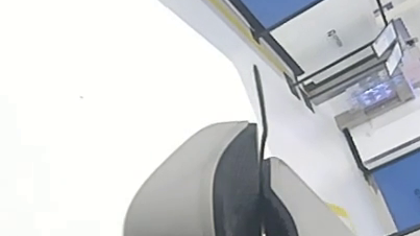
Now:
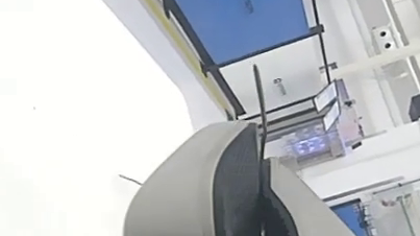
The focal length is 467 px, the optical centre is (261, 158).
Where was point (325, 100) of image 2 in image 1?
[385, 44]
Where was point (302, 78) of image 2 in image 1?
[357, 25]
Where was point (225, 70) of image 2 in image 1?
[276, 32]
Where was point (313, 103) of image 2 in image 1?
[372, 50]
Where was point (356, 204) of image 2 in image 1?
out of view
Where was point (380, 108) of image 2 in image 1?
out of view
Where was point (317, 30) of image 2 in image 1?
out of view
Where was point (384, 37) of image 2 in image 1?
out of view
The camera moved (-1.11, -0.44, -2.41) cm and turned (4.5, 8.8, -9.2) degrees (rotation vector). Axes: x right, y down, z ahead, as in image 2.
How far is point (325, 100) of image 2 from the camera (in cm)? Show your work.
In image 1: (385, 44)
Lens distortion: small
Corrected for the turn = (385, 44) rotated by (-4.5, -8.8, 9.2) degrees = (323, 100)
Shift in x = 323 - 325 = -2 px, too small to triangulate
Estimated depth ≈ 392.8 cm
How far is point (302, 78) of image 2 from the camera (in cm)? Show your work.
In image 1: (357, 25)
Lens distortion: small
Corrected for the turn = (357, 25) rotated by (-4.5, -8.8, 9.2) degrees = (299, 77)
Shift in x = 299 - 302 = -3 px, too small to triangulate
Estimated depth ≈ 377.8 cm
